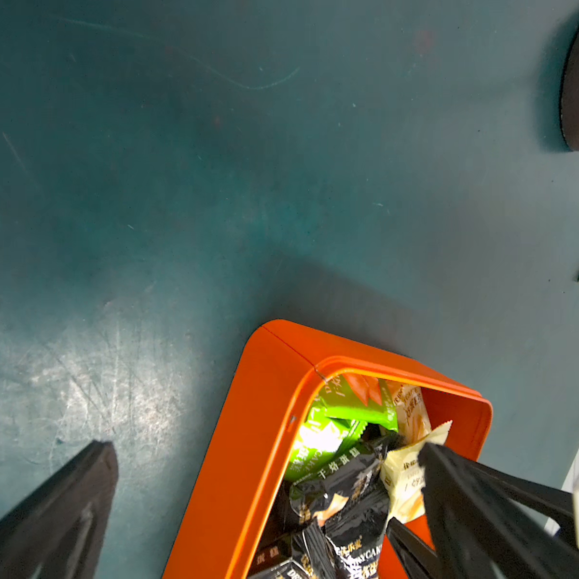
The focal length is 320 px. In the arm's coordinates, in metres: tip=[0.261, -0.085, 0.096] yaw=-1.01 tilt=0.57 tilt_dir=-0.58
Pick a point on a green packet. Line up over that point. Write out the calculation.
Green packet: at (351, 396)
Where the gripper would land: (186, 350)
Offset right in the image: about 0.079 m
Offset up in the image: about -0.028 m
Image right, in the arm's axes = (cos(yaw), sin(yaw)) = (cos(-1.01), sin(-1.01)) = (0.532, -0.847)
Image up, in the arm's axes = (-sin(yaw), cos(yaw)) = (0.847, 0.532)
Move = offset right * image right + offset up * image up = 0.079 * (0.532, -0.847) + (-0.028) * (0.847, 0.532) = (0.018, -0.082) m
Goal = tip + move = (0.261, -0.085) + (0.018, -0.082) = (0.279, -0.167) m
Length of the move = sqrt(0.018^2 + (-0.082)^2) = 0.084 m
Lined up before moving (within 0.02 m)? 0.084 >= 0.02, so no
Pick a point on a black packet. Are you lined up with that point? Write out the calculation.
Black packet: at (355, 529)
Where the gripper would land: (186, 350)
Offset right in the image: about 0.081 m
Offset up in the image: about -0.108 m
Image right, in the arm's axes = (cos(yaw), sin(yaw)) = (cos(-1.01), sin(-1.01)) = (0.532, -0.847)
Image up, in the arm's axes = (-sin(yaw), cos(yaw)) = (0.847, 0.532)
Move = offset right * image right + offset up * image up = 0.081 * (0.532, -0.847) + (-0.108) * (0.847, 0.532) = (-0.048, -0.126) m
Goal = tip + move = (0.261, -0.085) + (-0.048, -0.126) = (0.213, -0.211) m
Length of the move = sqrt((-0.048)^2 + (-0.126)^2) = 0.135 m
Lined up (within 0.02 m)? 0.135 >= 0.02, so no
